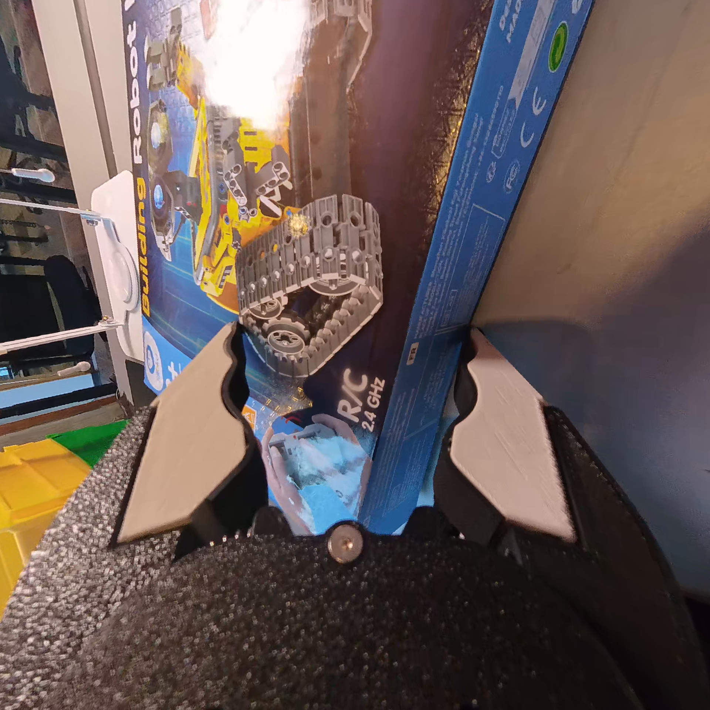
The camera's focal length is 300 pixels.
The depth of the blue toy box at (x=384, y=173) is 9.5 cm.
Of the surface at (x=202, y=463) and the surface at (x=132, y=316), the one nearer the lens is the surface at (x=202, y=463).
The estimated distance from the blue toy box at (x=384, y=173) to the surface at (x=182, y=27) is 14.2 cm.
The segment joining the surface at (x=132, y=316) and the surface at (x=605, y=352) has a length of 49.6 cm.
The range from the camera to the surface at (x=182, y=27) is 14.2 cm.
